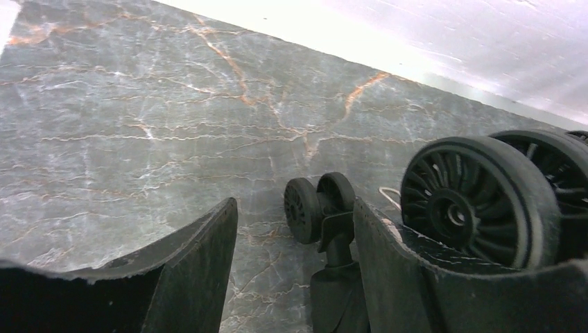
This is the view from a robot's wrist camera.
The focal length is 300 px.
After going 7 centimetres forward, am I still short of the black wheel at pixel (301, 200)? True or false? False
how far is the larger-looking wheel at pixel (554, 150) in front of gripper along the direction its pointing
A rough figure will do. 1 centimetre
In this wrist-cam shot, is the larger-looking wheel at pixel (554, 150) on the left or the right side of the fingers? Right
